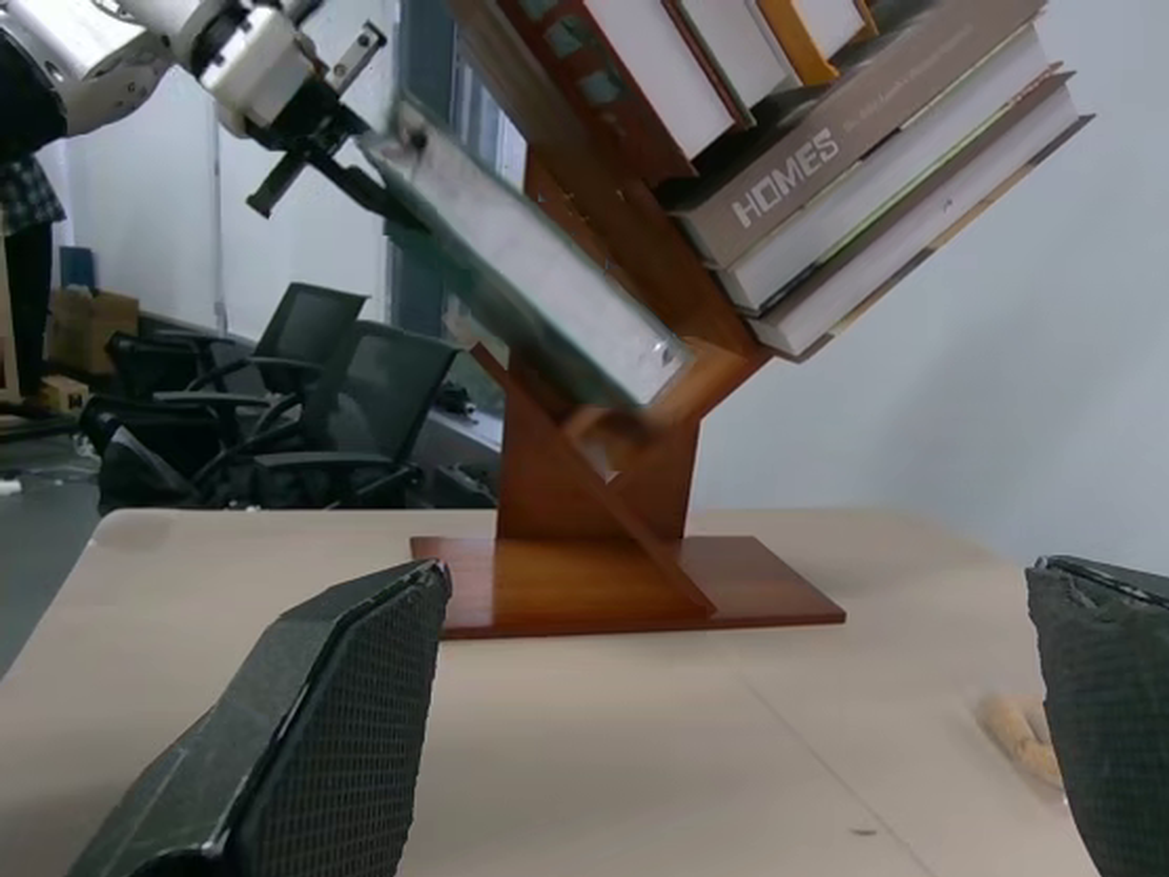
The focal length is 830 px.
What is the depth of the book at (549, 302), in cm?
34.4
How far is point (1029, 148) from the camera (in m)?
0.479
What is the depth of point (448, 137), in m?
0.344
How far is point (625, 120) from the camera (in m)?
0.419
